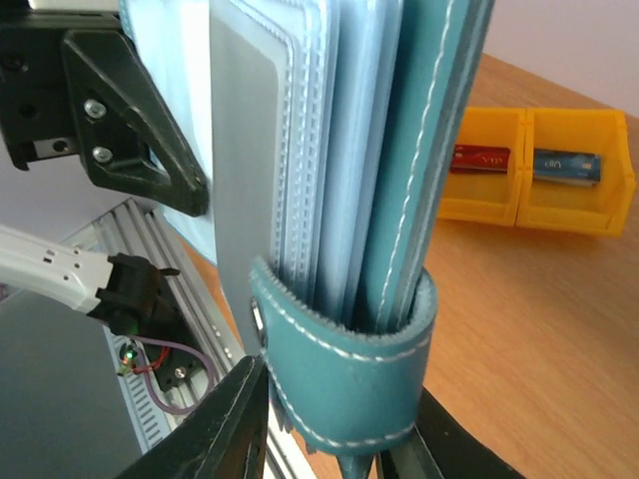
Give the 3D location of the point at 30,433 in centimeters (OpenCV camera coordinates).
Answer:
(-40.1, 27.6, 54.4)

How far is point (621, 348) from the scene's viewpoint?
439 mm

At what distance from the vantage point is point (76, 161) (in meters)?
0.683

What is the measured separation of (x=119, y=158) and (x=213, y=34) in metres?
0.100

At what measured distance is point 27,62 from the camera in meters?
0.145

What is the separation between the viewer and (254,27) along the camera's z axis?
0.235 ft

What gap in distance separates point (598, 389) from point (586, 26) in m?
0.529

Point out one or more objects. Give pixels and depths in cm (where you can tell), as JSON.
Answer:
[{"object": "thin red plastic card", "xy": [482, 158], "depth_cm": 61.9}, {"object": "thin blue plastic card", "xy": [371, 160], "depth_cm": 6.3}, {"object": "small round snap stud", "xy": [258, 317]}]

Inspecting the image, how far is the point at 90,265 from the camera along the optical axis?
18.00 inches

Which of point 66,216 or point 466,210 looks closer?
point 466,210

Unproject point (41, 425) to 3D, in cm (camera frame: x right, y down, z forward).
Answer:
(-38.8, 26.7, 54.8)

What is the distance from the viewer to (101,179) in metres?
0.173

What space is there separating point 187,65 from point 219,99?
2.7 cm

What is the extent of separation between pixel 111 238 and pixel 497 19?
0.825 metres

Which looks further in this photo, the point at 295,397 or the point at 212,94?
the point at 212,94

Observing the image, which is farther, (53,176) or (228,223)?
(53,176)

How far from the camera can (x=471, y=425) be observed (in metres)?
0.432

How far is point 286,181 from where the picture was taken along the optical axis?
0.225 feet
